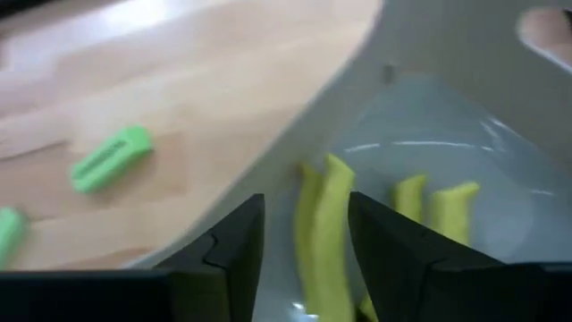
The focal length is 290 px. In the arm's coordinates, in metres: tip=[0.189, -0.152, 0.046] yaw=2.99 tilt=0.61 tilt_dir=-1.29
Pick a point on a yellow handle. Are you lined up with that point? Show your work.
Yellow handle: pixel (326, 227)
Spot straight below the gripper: (323, 211)
Gap right in the image ≈ 0.002 m
Gap up in the image ≈ -0.007 m
Image right, in the arm's axes = (cos(yaw), sin(yaw)) = (cos(2.99), sin(2.99)) = (-0.989, 0.151)
Image up, in the arm's axes = (-sin(yaw), cos(yaw)) = (-0.151, -0.989)
Move = gap right × image right + gap up × image up = 0.002 × (-0.989, 0.151) + (-0.007) × (-0.151, -0.989) = (-0.001, 0.007) m
Target = tip + move = (0.189, -0.152) + (-0.001, 0.007) = (0.188, -0.145) m
Distance to move = √((-0.001)² + 0.007²) = 0.007 m
Lined up (within 0.02 m)? 0.007 < 0.02, so yes
